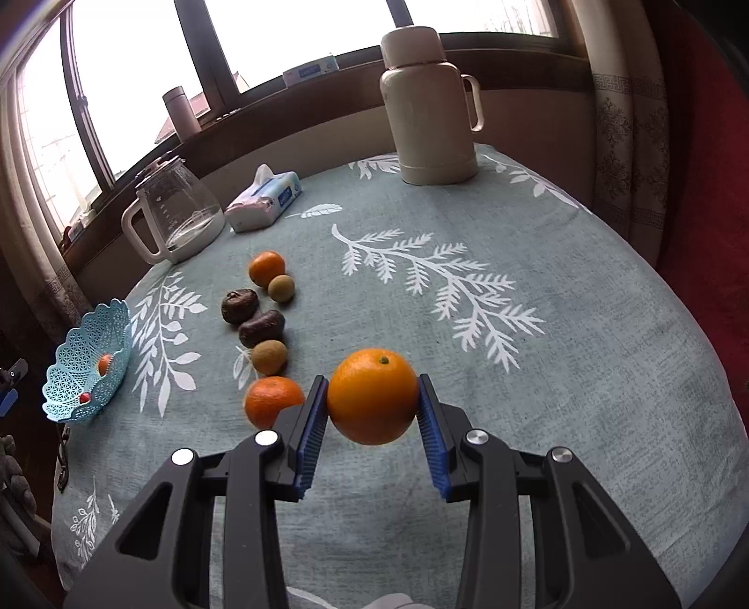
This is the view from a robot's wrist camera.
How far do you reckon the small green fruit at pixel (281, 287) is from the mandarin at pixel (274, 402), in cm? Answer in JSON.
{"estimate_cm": 13.8}
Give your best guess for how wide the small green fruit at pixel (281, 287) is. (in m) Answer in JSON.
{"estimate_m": 0.028}
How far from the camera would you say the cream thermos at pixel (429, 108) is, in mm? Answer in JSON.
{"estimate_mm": 312}
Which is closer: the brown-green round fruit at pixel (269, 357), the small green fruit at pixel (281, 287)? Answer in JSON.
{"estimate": "brown-green round fruit"}
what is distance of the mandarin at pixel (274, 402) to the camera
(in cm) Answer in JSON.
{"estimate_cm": 15.8}
